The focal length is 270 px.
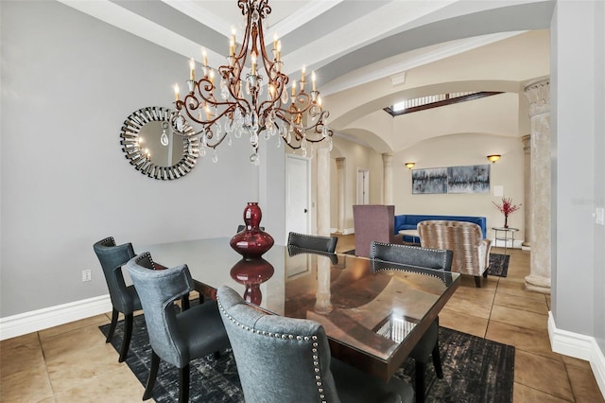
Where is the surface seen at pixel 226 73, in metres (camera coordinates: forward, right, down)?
(1.86, -0.53, -0.90)

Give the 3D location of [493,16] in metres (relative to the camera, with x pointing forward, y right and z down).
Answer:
(2.11, 1.52, -1.47)

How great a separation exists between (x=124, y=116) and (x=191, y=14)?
1239mm

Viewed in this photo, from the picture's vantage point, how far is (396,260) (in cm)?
178

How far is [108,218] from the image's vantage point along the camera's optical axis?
2633 millimetres

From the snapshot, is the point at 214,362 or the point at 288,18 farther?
the point at 288,18

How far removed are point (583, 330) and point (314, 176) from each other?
17.0 ft

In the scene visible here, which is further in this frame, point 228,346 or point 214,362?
point 214,362

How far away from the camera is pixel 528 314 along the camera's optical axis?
8.27 feet

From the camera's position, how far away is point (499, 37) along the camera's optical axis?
314 cm

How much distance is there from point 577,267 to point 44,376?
3581mm

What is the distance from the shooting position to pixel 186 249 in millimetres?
2236

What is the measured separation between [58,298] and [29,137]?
1419 mm

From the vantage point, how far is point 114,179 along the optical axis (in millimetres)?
2684

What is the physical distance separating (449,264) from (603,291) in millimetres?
971

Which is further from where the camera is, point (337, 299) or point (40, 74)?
point (40, 74)

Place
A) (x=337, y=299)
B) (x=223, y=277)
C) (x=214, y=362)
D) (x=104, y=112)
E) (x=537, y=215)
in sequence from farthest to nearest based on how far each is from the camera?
(x=537, y=215), (x=104, y=112), (x=214, y=362), (x=223, y=277), (x=337, y=299)

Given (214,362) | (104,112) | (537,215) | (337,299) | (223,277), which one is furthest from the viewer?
(537,215)

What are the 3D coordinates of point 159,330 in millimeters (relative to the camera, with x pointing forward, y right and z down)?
(1256, -678, 611)

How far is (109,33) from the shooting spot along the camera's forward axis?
2.66 meters

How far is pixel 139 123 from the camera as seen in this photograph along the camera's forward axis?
2.84 m

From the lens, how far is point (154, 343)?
133cm

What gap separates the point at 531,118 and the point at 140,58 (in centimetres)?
478
